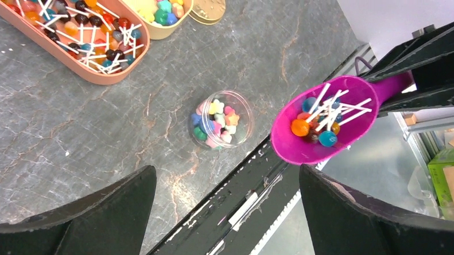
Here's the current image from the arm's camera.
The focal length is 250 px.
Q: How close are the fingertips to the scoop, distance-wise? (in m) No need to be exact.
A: 0.07 meters.
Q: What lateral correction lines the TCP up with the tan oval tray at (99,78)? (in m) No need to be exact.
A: Left 0.15 meters.
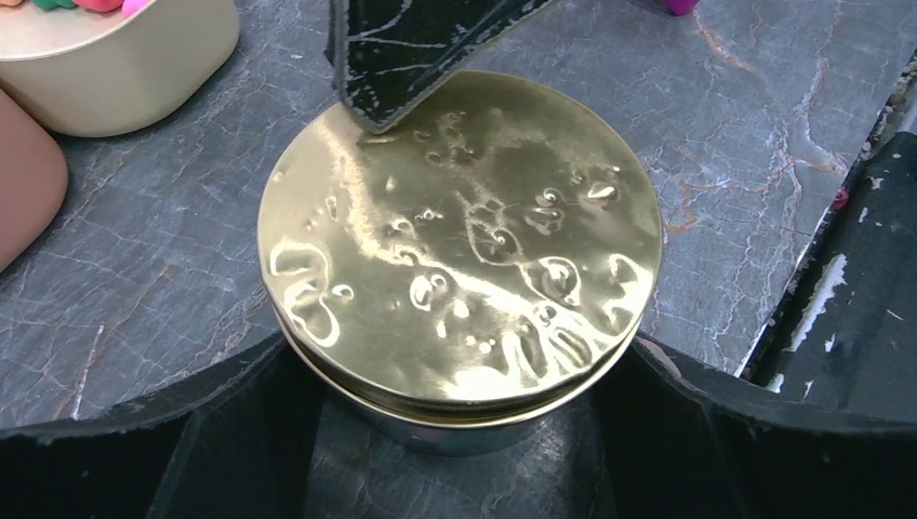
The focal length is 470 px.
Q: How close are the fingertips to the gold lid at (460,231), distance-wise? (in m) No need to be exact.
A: 0.06 meters.
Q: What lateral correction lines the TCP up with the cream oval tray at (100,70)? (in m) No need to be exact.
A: Left 0.13 meters.
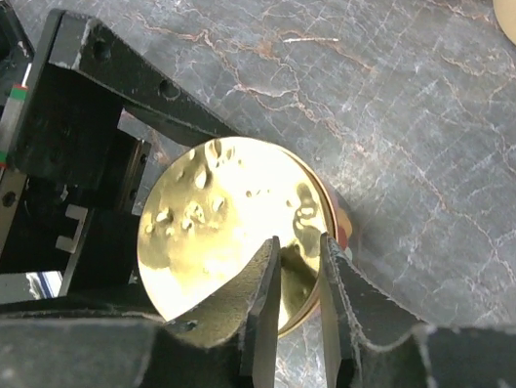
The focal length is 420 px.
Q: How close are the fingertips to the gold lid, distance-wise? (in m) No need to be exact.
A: 0.03 meters.
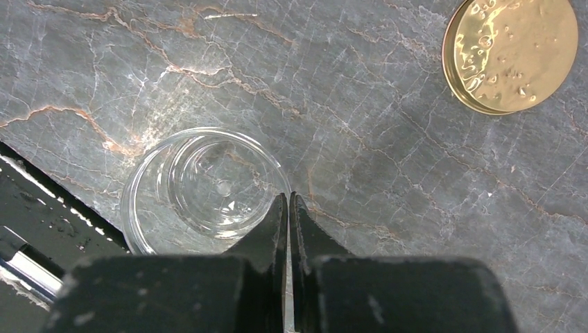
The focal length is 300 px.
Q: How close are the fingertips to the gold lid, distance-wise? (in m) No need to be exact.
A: 0.18 meters.
